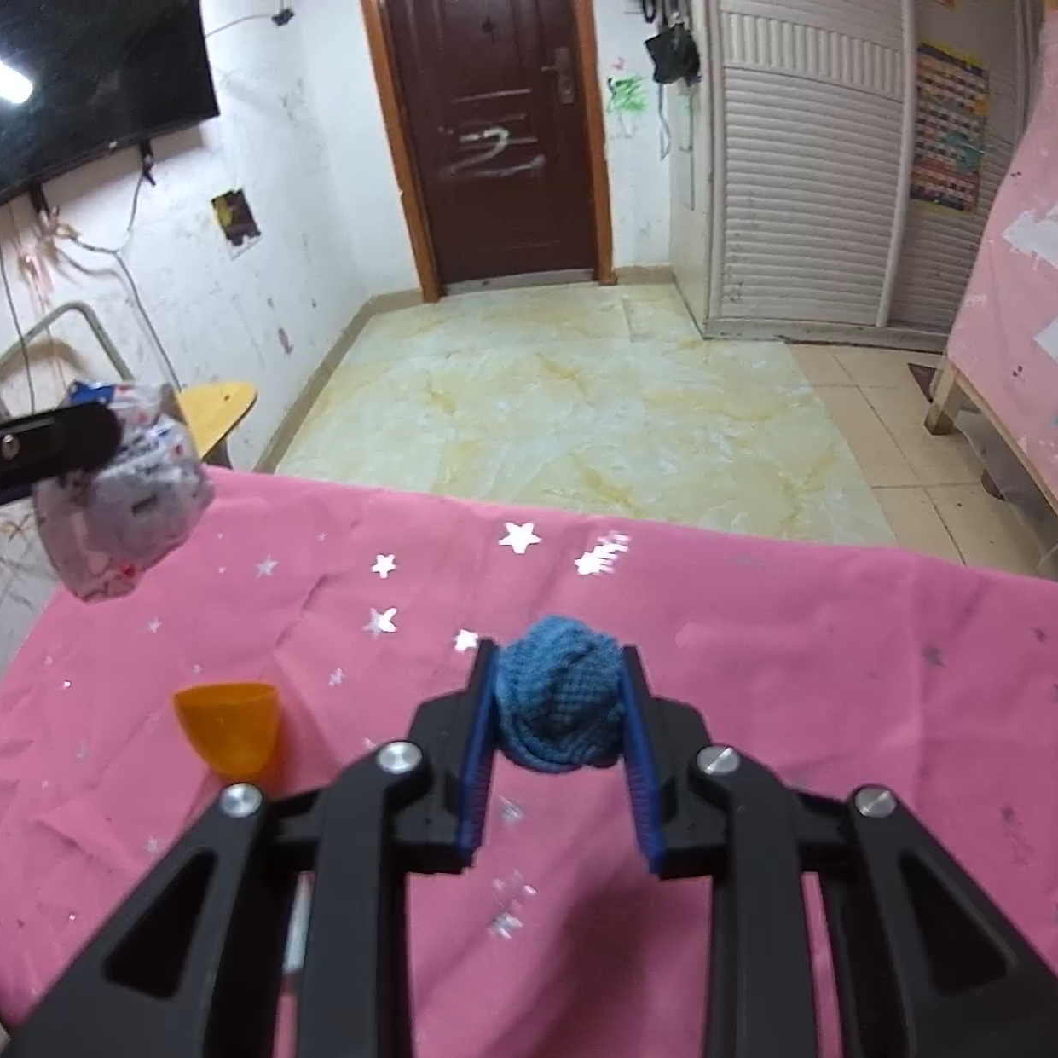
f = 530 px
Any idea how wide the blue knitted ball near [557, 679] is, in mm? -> 25 mm
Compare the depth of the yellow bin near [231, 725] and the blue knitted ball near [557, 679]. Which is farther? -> the yellow bin
